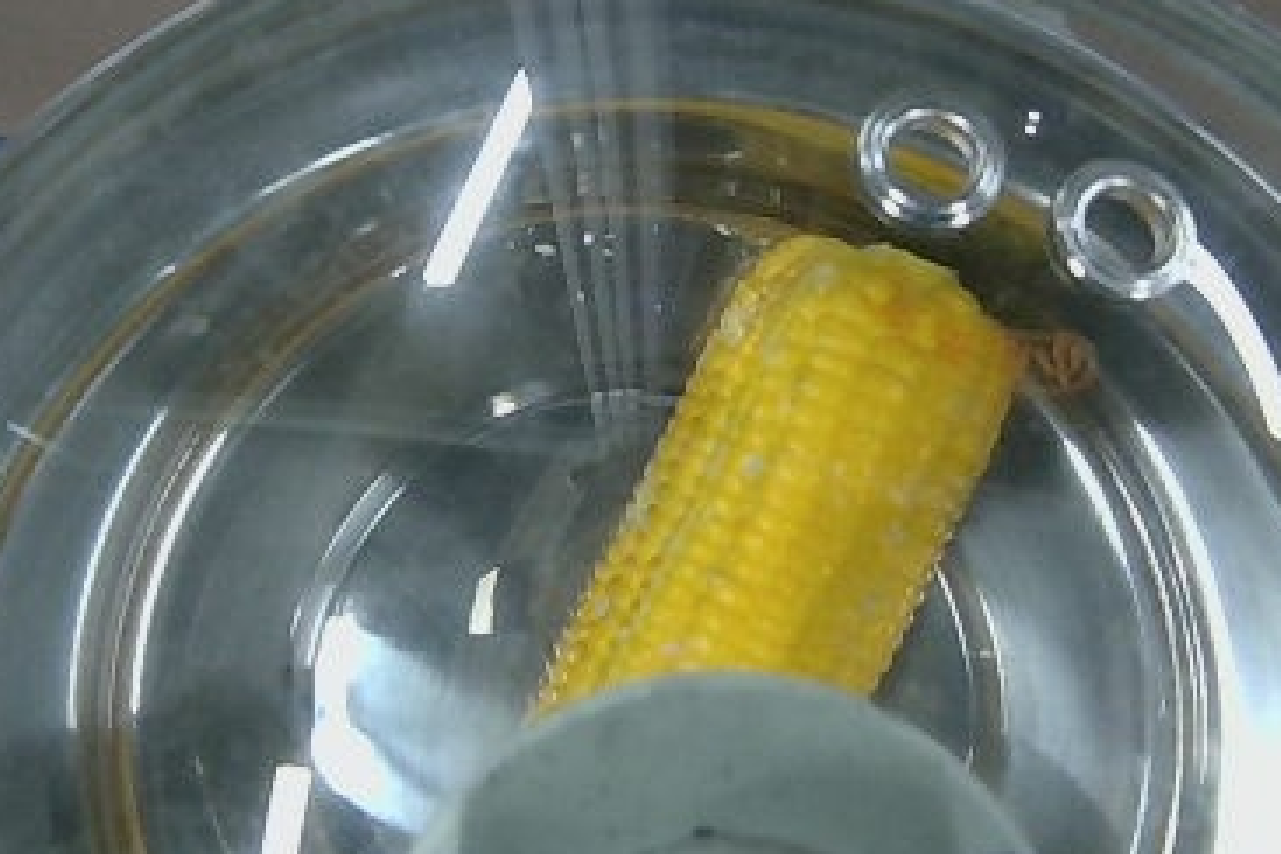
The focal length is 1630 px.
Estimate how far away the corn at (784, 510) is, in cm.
26.3
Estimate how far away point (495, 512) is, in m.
0.30
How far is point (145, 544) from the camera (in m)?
0.26
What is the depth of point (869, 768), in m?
0.16
